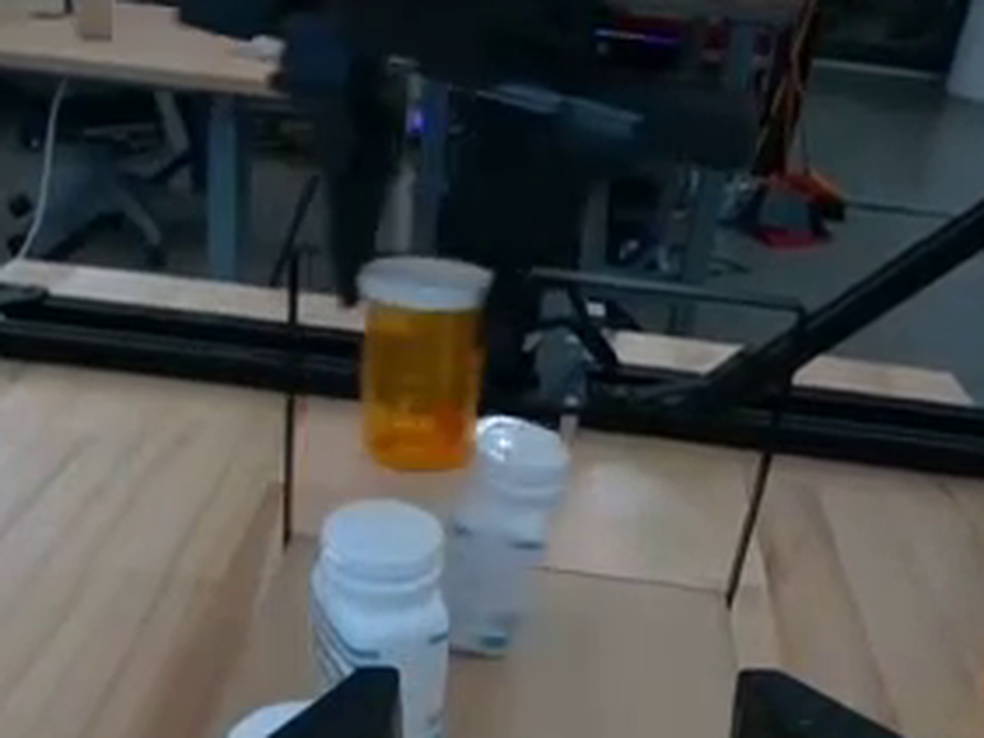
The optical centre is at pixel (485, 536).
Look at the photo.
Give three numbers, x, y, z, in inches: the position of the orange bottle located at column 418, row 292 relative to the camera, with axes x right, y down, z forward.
(-0.9, -3.2, 14.8)
